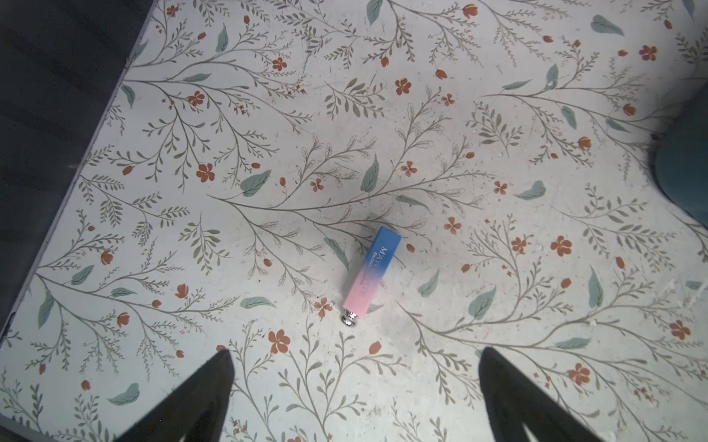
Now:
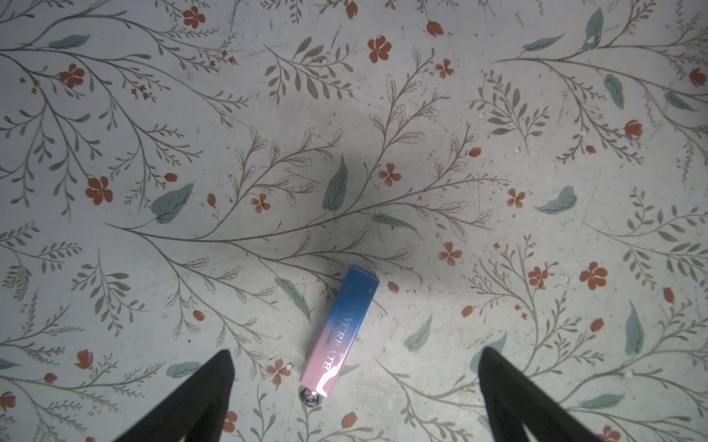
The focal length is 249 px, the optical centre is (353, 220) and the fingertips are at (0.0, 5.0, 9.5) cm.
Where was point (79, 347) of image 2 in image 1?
[179, 281]
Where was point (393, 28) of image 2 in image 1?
[413, 73]
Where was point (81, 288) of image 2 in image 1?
[185, 239]
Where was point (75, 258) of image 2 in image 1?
[184, 218]
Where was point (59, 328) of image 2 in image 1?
[167, 267]
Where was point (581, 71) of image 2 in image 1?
[544, 103]
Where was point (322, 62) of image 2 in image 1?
[363, 94]
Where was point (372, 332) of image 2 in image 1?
[394, 280]
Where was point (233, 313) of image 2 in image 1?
[292, 261]
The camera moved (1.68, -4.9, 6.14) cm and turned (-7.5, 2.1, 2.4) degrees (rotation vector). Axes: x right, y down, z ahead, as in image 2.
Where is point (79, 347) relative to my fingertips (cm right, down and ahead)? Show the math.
In image 1: (179, 281)
Lens distortion: small
Without the rotation = (179, 281) rotated by (7.5, -2.1, -2.4) degrees = (172, 256)
Disparity in x = 172 - 79 = 93 px
Pixels from centre = 172 - 353 = -181 px
Depth = (focal length · move right - pixels from centre · move ahead) / disparity = (249 · 1.68 - (-181) · 6.14) / 93 = (418.32 - (-1111.34)) / 93 = 1529.66 / 93 = 16.4 cm
Right of the camera ≈ -18.1 cm
Down from the camera ≈ 7.9 cm
Offset = (right, down, depth) - fingertips = (-18.1, 7.9, 16.4) - (0.0, 5.0, 9.5) = (-18.1, 2.9, 6.9) cm
Is that point where the fingertips would close? no
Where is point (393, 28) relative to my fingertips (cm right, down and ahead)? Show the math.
In image 1: (413, 73)
Lens distortion: small
Without the rotation = (413, 73) rotated by (7.5, -2.1, -2.4) degrees = (401, 24)
Disparity in x = 401 - 393 = 8 px, too small to triangulate
Depth ≈ 16.7 cm
Right of the camera ≈ 2.7 cm
Down from the camera ≈ -12.1 cm
Offset = (right, down, depth) - fingertips = (2.7, -12.1, 16.7) - (0.0, 5.0, 9.5) = (2.7, -17.1, 7.2) cm
Is that point where the fingertips would close? no
